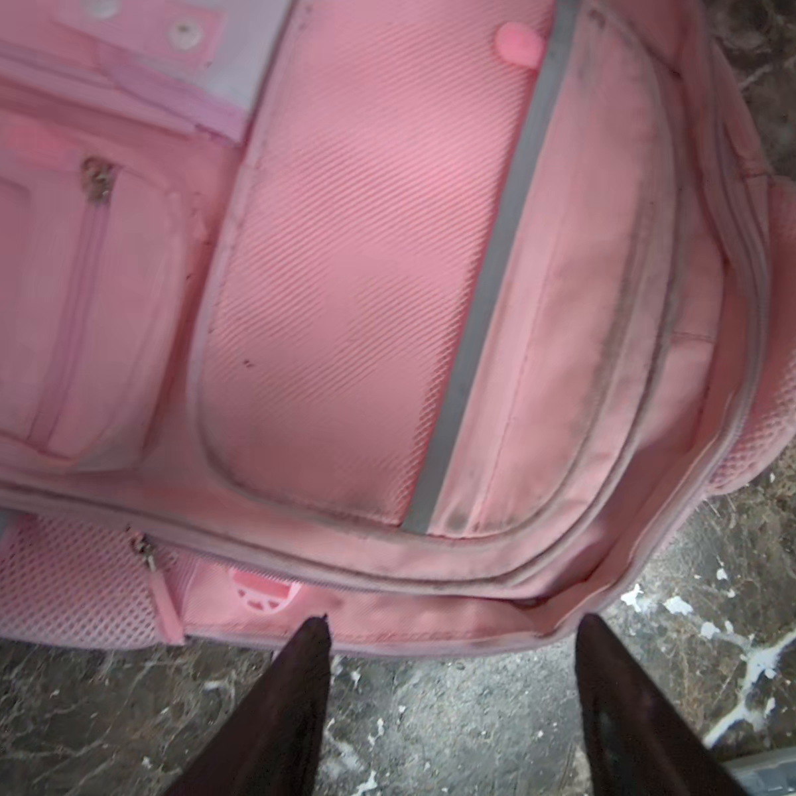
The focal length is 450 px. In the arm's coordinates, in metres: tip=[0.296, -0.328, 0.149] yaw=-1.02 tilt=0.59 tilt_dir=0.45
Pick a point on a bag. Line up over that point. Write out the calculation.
Bag: at (366, 363)
Going straight down, the gripper lands at: (429, 552)
Error right in the picture: about -0.023 m
Error up in the picture: about 0.066 m
Picture right, in the arm's axes = (cos(yaw), sin(yaw)) = (cos(-1.02), sin(-1.02)) = (0.523, -0.852)
Picture up, in the arm's axes = (-sin(yaw), cos(yaw)) = (0.852, 0.523)
Move = error right * picture right + error up * picture up = -0.023 * (0.523, -0.852) + 0.066 * (0.852, 0.523) = (0.044, 0.054) m
New position = tip + move = (0.296, -0.328) + (0.044, 0.054) = (0.340, -0.274) m
Distance to move = sqrt(0.044^2 + 0.054^2) = 0.070 m
Lined up before the move (within 0.02 m)? 0.070 >= 0.02, so no
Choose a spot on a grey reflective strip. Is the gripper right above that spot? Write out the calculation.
Grey reflective strip: at (525, 158)
Going straight down, the gripper lands at: (429, 552)
Error right in the picture: about 0.035 m
Error up in the picture: about 0.137 m
Picture right, in the arm's axes = (cos(yaw), sin(yaw)) = (cos(-1.02), sin(-1.02)) = (0.523, -0.852)
Picture up, in the arm's axes = (-sin(yaw), cos(yaw)) = (0.852, 0.523)
Move = error right * picture right + error up * picture up = 0.035 * (0.523, -0.852) + 0.137 * (0.852, 0.523) = (0.135, 0.042) m
New position = tip + move = (0.296, -0.328) + (0.135, 0.042) = (0.431, -0.286) m
Distance to move = sqrt(0.135^2 + 0.042^2) = 0.141 m
Lined up (within 0.02 m)? 0.141 >= 0.02, so no
